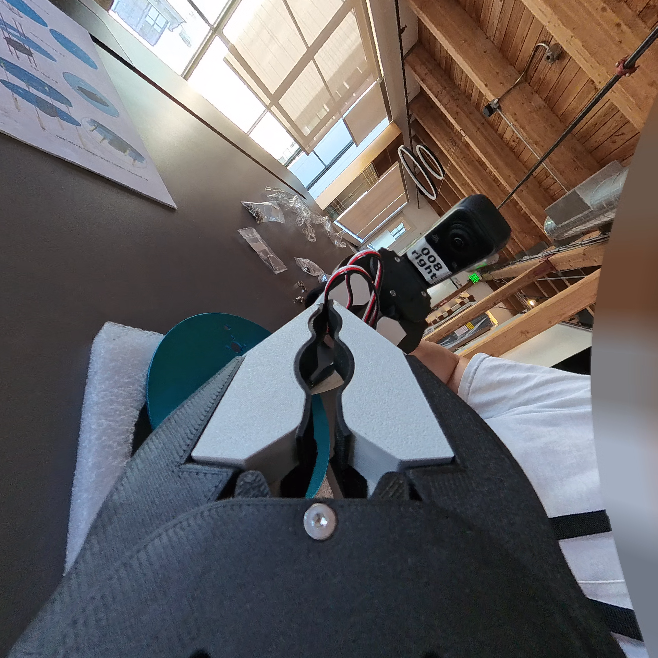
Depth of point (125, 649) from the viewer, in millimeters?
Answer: 38
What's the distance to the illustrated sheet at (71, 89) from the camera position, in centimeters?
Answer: 22.5
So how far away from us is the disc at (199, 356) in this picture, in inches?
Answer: 5.8
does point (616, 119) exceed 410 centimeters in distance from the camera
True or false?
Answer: False
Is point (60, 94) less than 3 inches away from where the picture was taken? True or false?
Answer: False
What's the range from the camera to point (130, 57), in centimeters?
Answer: 37.9
